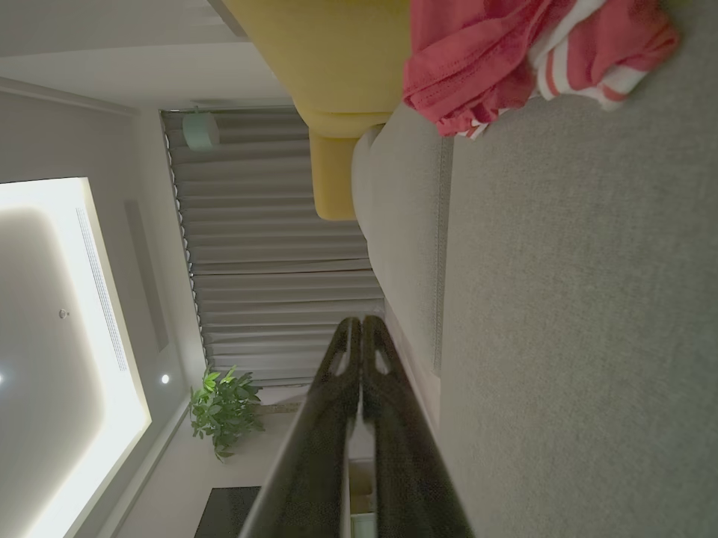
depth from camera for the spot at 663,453 Its depth is about 0.12 m.
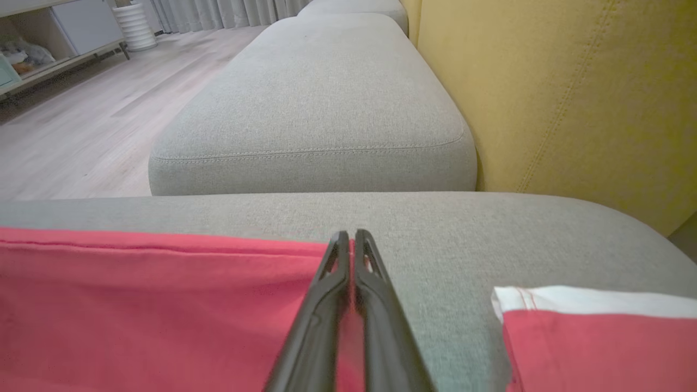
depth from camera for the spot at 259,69 Its depth is about 0.58 m.
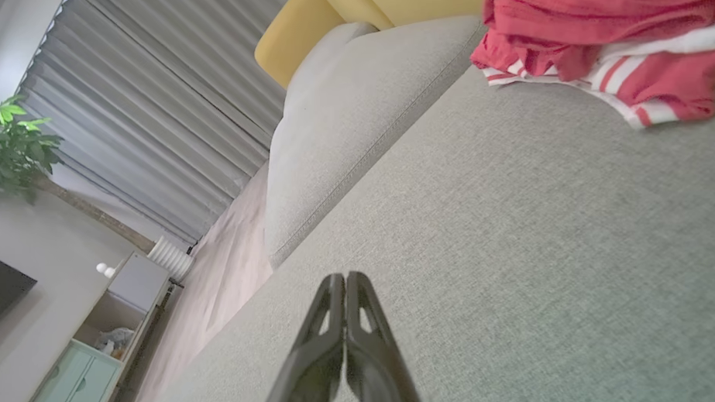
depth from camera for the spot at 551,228 Its depth is about 0.18 m.
